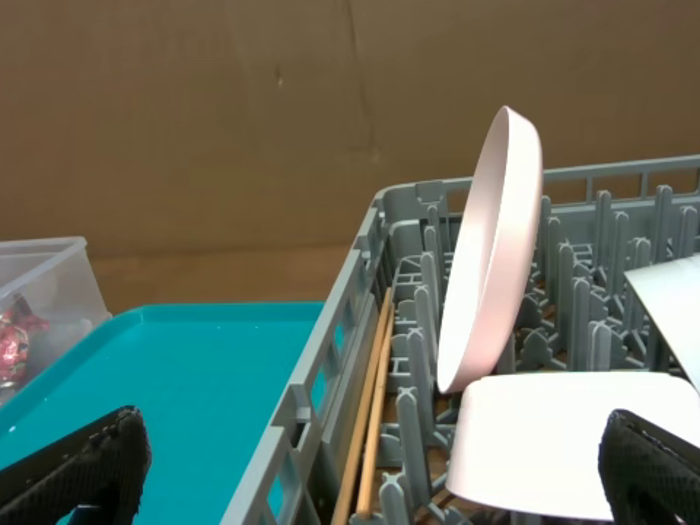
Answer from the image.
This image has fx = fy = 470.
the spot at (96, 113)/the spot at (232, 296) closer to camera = The spot at (232, 296)
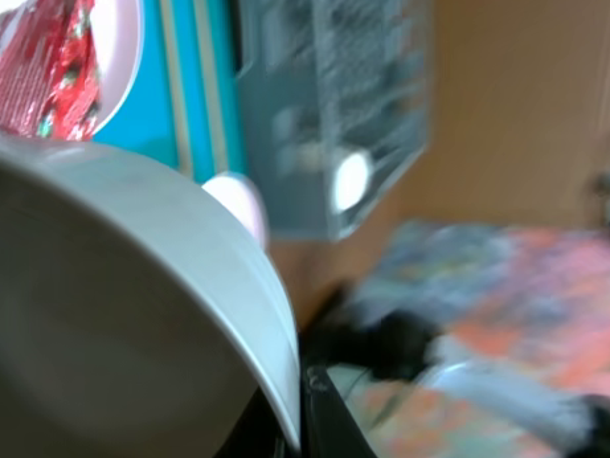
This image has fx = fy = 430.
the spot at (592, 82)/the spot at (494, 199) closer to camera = The spot at (592, 82)
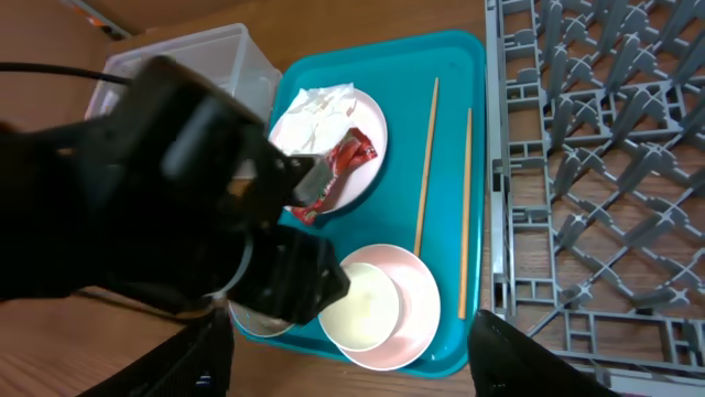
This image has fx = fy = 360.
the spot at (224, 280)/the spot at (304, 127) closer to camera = The spot at (224, 280)
